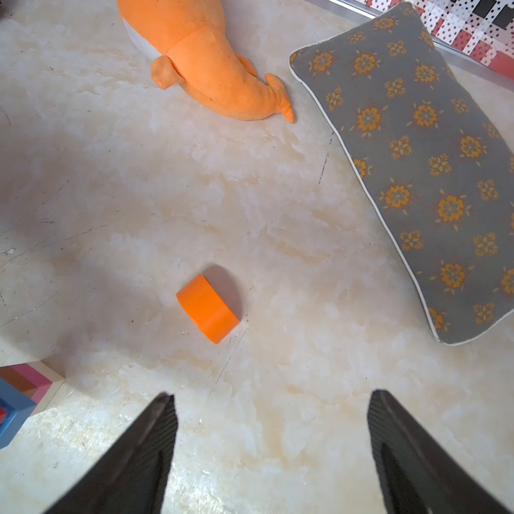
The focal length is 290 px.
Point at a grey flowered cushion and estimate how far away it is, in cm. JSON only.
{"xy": [487, 250], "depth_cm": 28.2}
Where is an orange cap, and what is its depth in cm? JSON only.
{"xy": [210, 315], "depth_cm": 27.0}
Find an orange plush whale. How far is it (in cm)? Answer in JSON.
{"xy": [176, 31], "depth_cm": 30.2}
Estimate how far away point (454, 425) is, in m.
0.292
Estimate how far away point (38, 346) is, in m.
0.285
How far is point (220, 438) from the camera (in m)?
0.276
